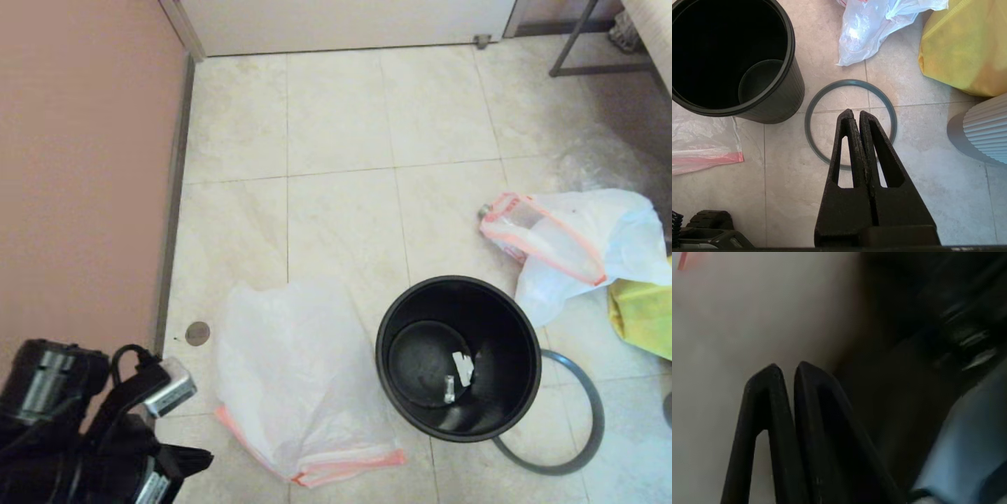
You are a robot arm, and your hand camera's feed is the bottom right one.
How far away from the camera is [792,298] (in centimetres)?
59.5

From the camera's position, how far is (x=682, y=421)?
57.1 centimetres

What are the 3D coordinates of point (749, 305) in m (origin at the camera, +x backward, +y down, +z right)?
(-0.572, -0.074, -0.095)

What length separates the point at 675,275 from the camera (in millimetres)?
512

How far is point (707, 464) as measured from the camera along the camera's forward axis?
607 mm

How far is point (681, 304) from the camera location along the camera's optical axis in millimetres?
528

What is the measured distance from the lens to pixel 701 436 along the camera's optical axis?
0.589m

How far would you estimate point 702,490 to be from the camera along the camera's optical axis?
61.6 centimetres

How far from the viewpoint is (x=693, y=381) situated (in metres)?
0.561

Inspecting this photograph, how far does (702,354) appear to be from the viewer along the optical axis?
1.827 ft

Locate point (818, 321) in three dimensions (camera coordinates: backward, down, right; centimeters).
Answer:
(-61.9, -6.1, -2.7)
